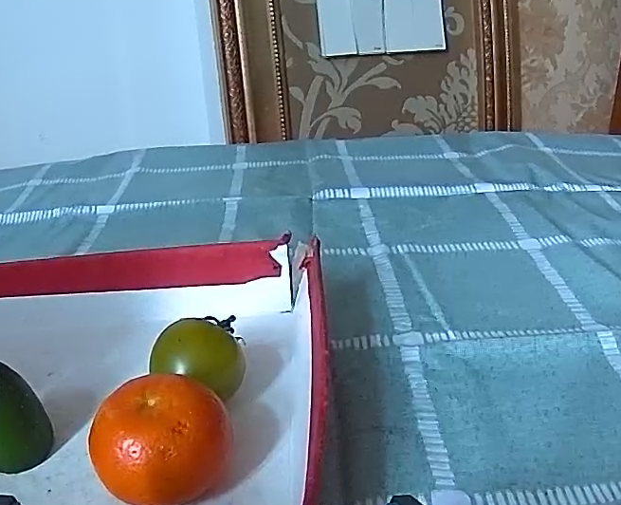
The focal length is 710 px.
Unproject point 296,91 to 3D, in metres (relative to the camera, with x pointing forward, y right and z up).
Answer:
(0.874, -0.014, 0.200)

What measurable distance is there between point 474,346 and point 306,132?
2.077 feet

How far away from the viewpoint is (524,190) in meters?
0.487

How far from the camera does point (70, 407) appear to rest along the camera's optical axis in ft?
0.855

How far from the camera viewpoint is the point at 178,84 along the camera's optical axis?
0.910 meters

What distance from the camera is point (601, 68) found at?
106.3cm

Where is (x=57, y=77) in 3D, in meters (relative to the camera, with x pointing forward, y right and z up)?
(0.857, -0.317, 0.232)

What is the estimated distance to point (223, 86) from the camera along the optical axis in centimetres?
83.8

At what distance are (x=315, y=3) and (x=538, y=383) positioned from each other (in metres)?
0.683

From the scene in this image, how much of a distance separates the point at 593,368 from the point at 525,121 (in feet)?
2.754

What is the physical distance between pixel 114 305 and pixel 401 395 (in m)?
0.139

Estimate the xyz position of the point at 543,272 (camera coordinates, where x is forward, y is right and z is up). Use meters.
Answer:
(0.368, 0.125, -0.008)

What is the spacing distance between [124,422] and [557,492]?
0.138 meters

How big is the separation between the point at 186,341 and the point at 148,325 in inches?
3.02

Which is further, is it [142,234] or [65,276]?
[142,234]

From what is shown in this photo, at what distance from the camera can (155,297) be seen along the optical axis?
0.319 metres

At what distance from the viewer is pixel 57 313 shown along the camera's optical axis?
1.043 feet

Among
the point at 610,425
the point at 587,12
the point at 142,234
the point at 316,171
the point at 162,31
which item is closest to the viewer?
the point at 610,425

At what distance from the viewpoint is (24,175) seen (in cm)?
61.3

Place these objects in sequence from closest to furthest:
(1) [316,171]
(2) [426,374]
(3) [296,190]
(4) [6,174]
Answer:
(2) [426,374]
(3) [296,190]
(1) [316,171]
(4) [6,174]

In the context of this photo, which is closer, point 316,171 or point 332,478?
point 332,478

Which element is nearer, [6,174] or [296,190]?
[296,190]

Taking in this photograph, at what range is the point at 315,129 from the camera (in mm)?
898
